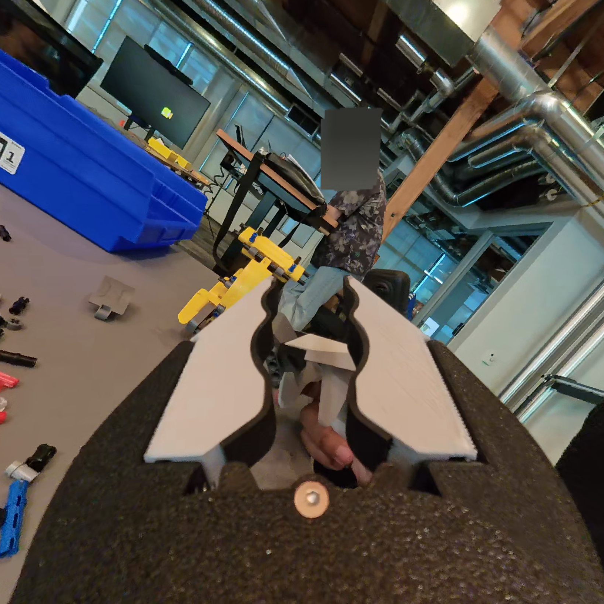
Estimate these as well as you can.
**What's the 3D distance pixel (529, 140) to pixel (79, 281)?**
2.94 metres

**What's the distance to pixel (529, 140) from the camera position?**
2.19 metres

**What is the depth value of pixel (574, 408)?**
2.16 metres

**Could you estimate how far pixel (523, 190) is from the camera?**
3.23 metres

